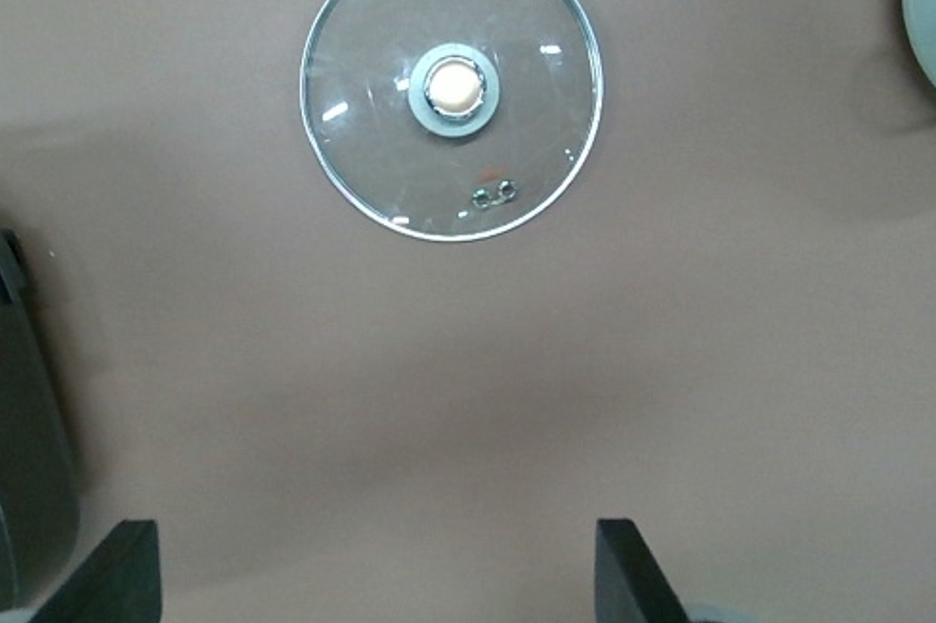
### If the hand keeps moving straight where it points, how far until the fingertips are level with the lid at pixel (x=451, y=88) in inches? No need to be exact. Just the number.
15

### Would you need to slide right to line up with the lid at pixel (x=451, y=88)? Write 1 for yes and 0 for no.
1

